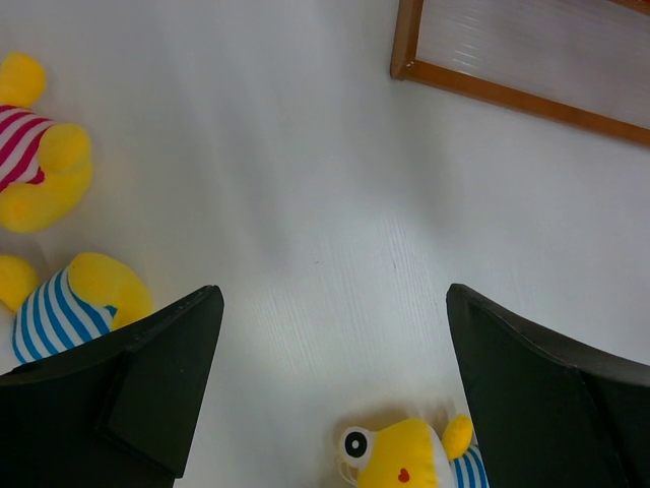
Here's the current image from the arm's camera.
Would you say the pink-striped shirt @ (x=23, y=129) is less than 40 cm from the gripper's fingertips?
yes
